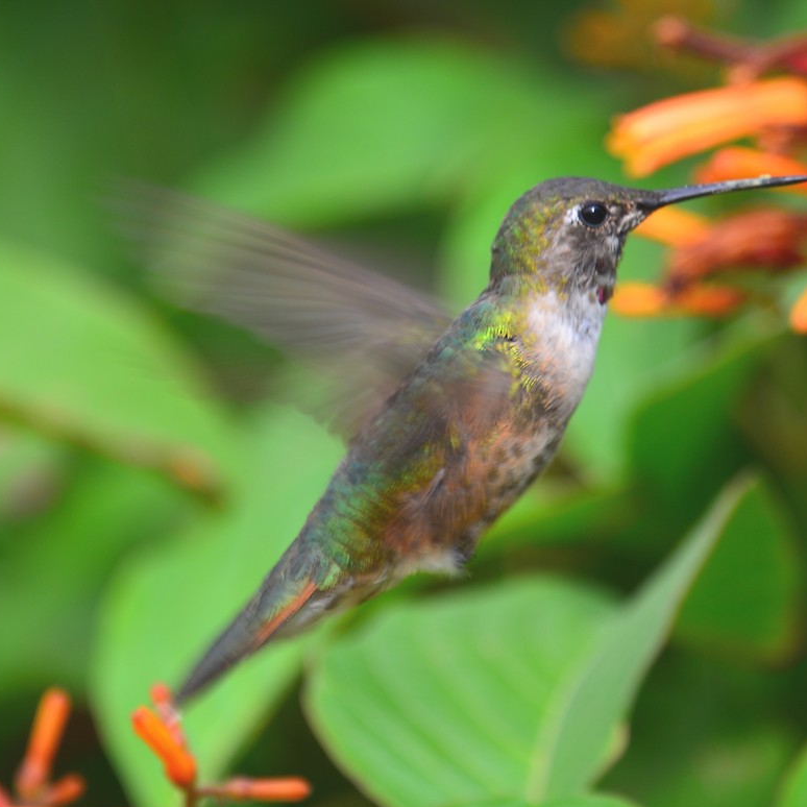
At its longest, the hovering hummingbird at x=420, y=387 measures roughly 8.3 centimeters.
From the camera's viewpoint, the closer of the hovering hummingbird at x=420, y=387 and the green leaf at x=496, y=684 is the hovering hummingbird.
